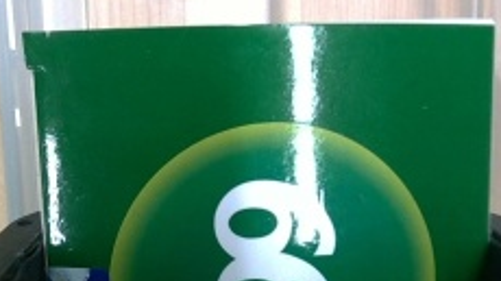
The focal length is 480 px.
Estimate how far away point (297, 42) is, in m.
0.069
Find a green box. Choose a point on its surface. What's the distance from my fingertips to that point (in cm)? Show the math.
Where the fingertips would meet: pixel (254, 230), depth ≈ 11.2 cm
Green box: pixel (264, 162), depth ≈ 7.1 cm
Forward = object depth - fingertip depth = 7.1 - 11.2 = -4.1 cm
Right of the fingertips ≈ -0.2 cm
Down from the fingertips ≈ -1.2 cm
Straight-line distance = √(forward² + right² + down²) = √((-4.1)² + (-0.2)² + (-1.2)²) = 4.3 cm
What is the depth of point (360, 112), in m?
0.070
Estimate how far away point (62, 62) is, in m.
0.071
